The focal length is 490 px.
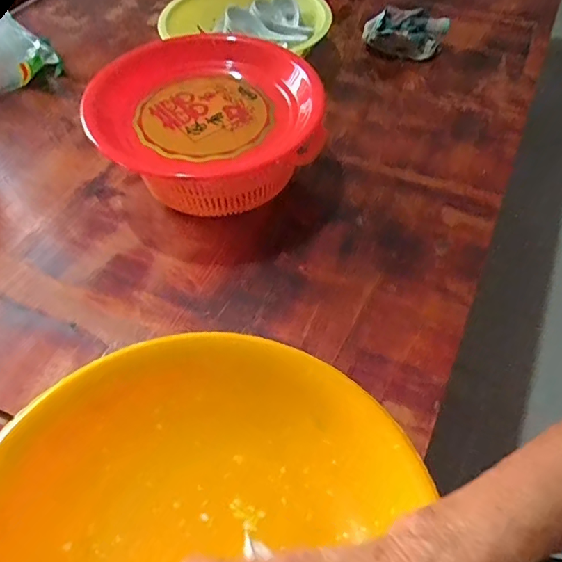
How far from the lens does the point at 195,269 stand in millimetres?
521

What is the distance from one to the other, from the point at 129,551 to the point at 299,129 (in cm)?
41.6

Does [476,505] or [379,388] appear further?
[379,388]

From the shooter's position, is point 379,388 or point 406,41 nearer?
point 379,388

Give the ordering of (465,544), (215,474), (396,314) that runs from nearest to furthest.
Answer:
(465,544)
(215,474)
(396,314)

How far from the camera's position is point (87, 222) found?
0.565 m

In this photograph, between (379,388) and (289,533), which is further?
(379,388)

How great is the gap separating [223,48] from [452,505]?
0.563 meters

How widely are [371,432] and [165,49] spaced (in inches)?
20.30

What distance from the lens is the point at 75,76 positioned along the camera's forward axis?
30.60 inches

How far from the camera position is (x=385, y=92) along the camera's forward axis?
2.341 feet

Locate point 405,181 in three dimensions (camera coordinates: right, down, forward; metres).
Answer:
(0.148, -0.119, 0.576)

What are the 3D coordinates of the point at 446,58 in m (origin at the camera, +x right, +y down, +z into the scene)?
(0.250, -0.336, 0.729)

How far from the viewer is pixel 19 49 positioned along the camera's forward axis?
0.729 metres

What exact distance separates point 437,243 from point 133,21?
69.9 centimetres

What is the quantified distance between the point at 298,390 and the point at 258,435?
0.038 meters

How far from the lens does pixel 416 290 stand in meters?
0.494

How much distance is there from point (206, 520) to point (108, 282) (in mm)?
312

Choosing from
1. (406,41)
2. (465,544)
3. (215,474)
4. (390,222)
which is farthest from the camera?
(406,41)

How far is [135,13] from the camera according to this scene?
0.898 m

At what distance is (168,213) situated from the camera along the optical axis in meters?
0.569

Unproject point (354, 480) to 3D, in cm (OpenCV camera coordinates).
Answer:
(4.5, 12.3, 29.5)

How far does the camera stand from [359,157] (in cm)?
61.0
